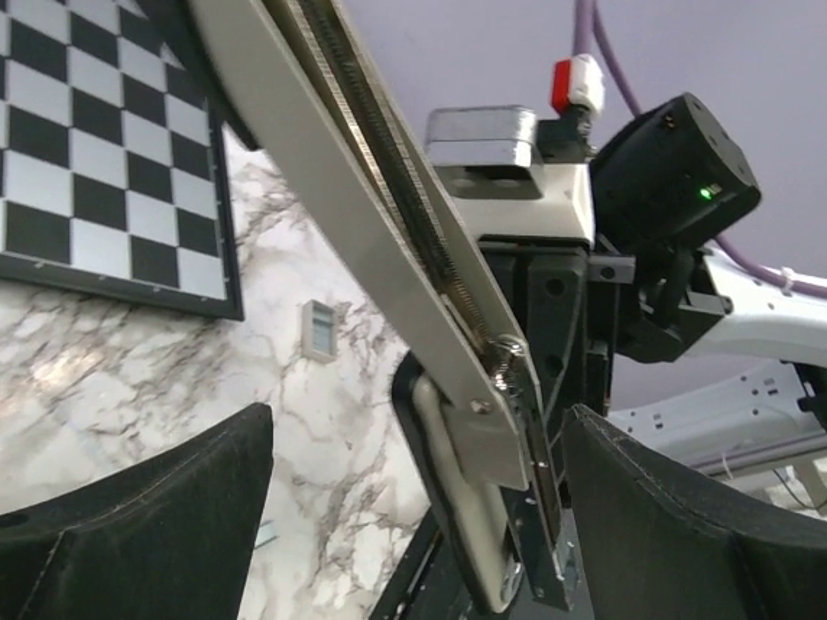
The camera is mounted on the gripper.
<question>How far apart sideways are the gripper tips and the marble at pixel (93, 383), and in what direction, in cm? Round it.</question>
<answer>Approximately 21 cm to the left.</answer>
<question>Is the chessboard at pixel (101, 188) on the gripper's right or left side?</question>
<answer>Left, no doubt.</answer>
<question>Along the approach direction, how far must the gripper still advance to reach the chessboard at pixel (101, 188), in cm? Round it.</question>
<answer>Approximately 25 cm.</answer>
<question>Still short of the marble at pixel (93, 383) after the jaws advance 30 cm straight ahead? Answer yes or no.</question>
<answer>no</answer>
